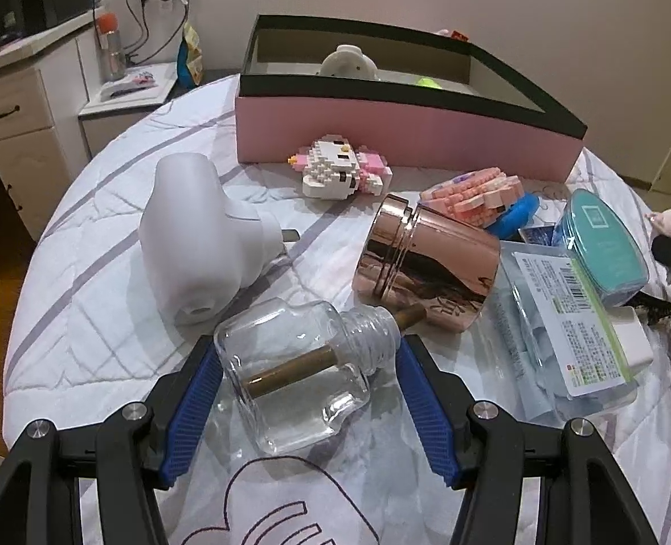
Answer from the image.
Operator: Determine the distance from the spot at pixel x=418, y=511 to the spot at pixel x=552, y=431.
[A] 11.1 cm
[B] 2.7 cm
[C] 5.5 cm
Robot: [C]
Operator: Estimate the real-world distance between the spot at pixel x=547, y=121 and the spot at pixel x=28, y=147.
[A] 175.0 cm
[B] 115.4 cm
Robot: [B]
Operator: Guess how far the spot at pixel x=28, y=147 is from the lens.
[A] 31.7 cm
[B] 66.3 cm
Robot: [B]
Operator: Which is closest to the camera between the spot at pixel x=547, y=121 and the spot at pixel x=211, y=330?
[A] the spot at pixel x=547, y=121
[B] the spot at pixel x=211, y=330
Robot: [B]
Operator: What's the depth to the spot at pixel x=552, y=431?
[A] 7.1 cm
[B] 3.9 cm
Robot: [A]
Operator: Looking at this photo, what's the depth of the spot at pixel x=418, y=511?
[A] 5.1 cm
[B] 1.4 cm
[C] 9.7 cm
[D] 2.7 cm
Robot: [C]
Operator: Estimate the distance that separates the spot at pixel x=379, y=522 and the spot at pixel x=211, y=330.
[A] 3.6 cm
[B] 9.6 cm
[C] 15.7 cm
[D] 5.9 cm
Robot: [B]
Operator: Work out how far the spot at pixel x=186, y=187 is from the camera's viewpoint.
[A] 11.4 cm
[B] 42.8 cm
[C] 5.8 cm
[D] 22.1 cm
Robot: [A]
